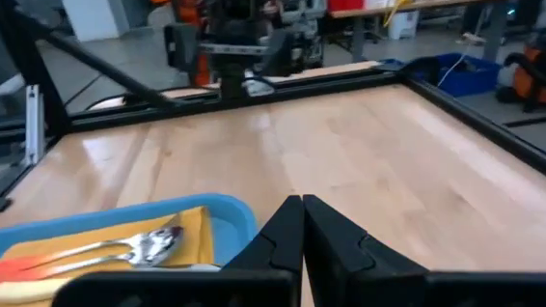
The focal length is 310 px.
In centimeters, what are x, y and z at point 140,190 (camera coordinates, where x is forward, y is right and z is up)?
(43.4, -18.7, -5.2)

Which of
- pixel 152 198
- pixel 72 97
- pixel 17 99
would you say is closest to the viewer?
pixel 152 198

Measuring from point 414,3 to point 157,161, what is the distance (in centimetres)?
221.1

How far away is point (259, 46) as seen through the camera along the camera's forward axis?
405mm

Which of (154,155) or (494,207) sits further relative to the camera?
(154,155)

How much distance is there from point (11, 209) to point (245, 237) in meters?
0.357

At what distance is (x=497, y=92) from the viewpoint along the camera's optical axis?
2379 mm

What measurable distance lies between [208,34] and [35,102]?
1.298 feet

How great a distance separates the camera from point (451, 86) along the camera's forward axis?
2378 millimetres

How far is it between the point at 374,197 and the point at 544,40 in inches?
98.16

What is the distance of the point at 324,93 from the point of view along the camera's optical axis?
0.661 m

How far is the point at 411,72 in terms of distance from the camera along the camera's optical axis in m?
0.662

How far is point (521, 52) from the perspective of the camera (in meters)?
2.198

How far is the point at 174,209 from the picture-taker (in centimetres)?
36.8

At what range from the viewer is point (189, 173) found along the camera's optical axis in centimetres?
46.1

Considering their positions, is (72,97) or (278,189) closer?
(278,189)

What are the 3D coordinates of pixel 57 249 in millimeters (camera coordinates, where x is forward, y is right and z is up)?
(336, -237, -105)

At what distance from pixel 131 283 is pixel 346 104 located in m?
0.602

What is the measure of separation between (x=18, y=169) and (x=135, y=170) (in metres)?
0.220

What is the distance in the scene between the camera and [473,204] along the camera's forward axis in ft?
1.132

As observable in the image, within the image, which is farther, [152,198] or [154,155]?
[154,155]

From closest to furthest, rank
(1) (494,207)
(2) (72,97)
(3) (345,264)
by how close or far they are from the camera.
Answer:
1. (3) (345,264)
2. (1) (494,207)
3. (2) (72,97)

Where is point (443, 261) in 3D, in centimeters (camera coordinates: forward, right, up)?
(29.0, 15.8, -10.0)
